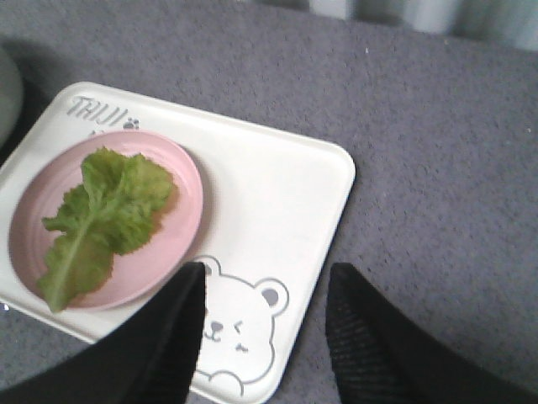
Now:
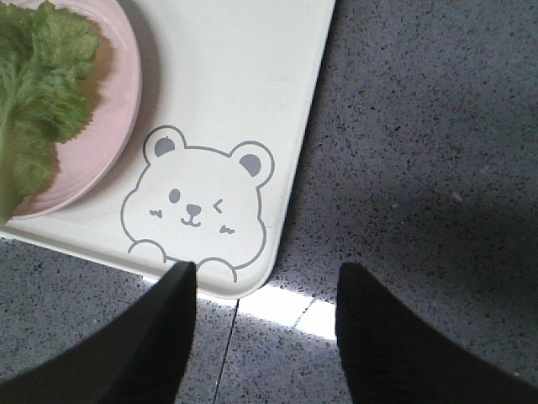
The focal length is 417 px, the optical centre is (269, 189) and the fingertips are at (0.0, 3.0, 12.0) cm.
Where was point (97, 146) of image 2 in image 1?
[149, 262]
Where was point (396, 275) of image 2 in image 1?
out of view
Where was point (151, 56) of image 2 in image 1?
[208, 204]
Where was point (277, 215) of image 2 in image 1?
[287, 342]
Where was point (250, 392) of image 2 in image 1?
out of view
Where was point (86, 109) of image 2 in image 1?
[149, 233]
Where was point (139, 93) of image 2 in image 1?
[194, 228]
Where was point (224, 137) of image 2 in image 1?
[252, 272]
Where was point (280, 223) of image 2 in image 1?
[288, 348]
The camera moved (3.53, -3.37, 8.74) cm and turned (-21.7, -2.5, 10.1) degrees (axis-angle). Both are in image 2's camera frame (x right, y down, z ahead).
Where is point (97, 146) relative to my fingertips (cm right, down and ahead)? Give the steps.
Same point in image 1: (149, 262)
Lens distortion: small
Without the rotation = (149, 262) rotated by (21.7, 2.5, -10.1) degrees = (169, 121)
Shift in x = 169 - 97 = 72 px
Pixels from centre = 169 - 269 = -100 px
Depth = (focal length * move right - pixels from centre * move ahead) / shift = (417 * 3.53 - (-100) * 8.74) / 72 = (1472.01 - (-874)) / 72 = 2346.01 / 72 = 32.6 cm
Right of the camera = (x - centre x) * depth / focal length = (97 - 269) * 32.6 / 417 = -13.4 cm
Down from the camera = (y - centre y) * depth / focal length = (146 - 189) * 32.6 / 417 = -3.4 cm
From the fingertips = (right, down, depth) - fingertips = (-13.4, -3.4, 32.6) - (0.0, 3.0, 12.0) = (-13.4, -6.4, 20.6) cm
Between the fingers? no
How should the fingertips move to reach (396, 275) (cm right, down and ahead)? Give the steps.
Same point in image 1: out of view, so can't triangulate
Estimated depth ~ 27.3 cm
Right of the camera = (x - centre x) * depth / focal length = (396 - 269) * 27.3 / 417 = 8.3 cm
Down from the camera = (y - centre y) * depth / focal length = (275 - 189) * 27.3 / 417 = 5.6 cm
From the fingertips = (right, down, depth) - fingertips = (8.3, 5.6, 27.3) - (0.0, 3.0, 12.0) = (8.3, 2.6, 15.3) cm
Between the fingers? no
